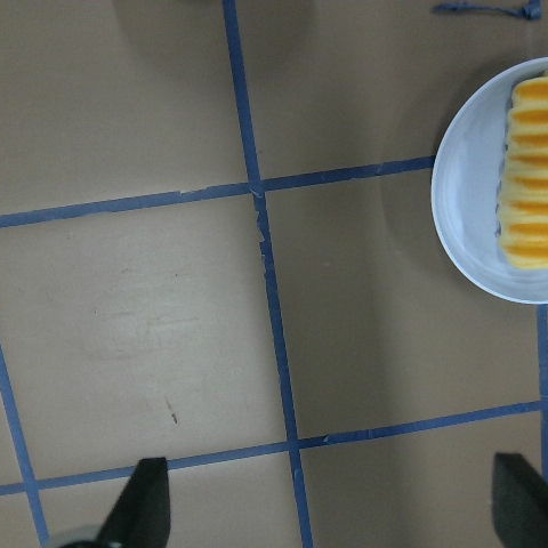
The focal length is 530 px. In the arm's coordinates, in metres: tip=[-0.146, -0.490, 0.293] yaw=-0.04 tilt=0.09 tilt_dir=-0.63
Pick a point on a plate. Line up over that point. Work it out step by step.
Plate: at (469, 159)
Where the gripper would land: (276, 286)
Offset right in the image ≈ 0.166 m
Offset up in the image ≈ 0.104 m
Image right, in the arm's axes = (cos(yaw), sin(yaw)) = (cos(-0.04), sin(-0.04)) = (0.999, -0.040)
Image up, in the arm's axes = (-sin(yaw), cos(yaw)) = (0.040, 0.999)
Move = offset right × image right + offset up × image up = 0.166 × (0.999, -0.040) + 0.104 × (0.040, 0.999) = (0.170, 0.097) m
Goal = tip + move = (-0.146, -0.490) + (0.170, 0.097) = (0.024, -0.393) m
Distance to move = √(0.170² + 0.097²) = 0.196 m
Lined up before the move (within 0.02 m)? 0.196 ≥ 0.02, so no
